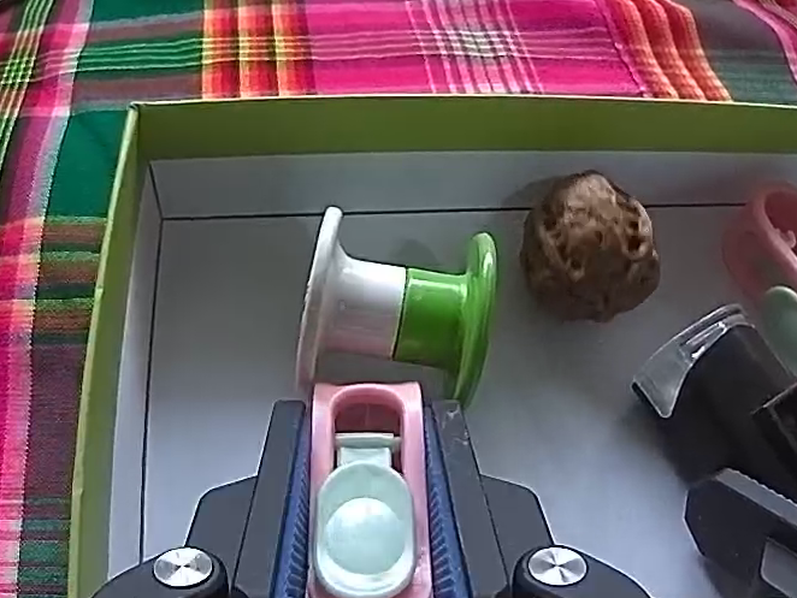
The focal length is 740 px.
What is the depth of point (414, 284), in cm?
12.7
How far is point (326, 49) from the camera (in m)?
0.207
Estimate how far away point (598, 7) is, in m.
0.227
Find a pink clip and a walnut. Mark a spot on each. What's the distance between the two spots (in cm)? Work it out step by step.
Pink clip: pixel (781, 240), depth ≈ 15.0 cm
Walnut: pixel (588, 235), depth ≈ 13.8 cm
Difference in the image plane ≈ 5.2 cm
Depth difference = 15.0 - 13.8 = 1.2 cm
Distance = √(difference in the image plane² + depth difference²) = √(5.2² + 1.2²) = 5.3 cm
